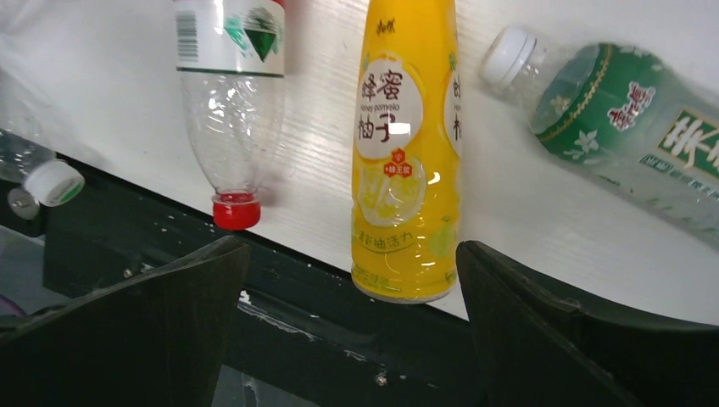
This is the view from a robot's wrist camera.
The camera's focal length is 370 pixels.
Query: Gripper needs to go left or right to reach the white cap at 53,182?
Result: Left, as far as I can tell.
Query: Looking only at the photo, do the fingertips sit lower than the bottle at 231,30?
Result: Yes.
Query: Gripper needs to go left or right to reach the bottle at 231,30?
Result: Left, as far as I can tell.
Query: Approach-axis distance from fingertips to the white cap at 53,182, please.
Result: 10.1 centimetres from the fingertips.
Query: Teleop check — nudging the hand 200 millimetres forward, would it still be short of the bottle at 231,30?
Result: No
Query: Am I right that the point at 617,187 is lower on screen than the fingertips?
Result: No.
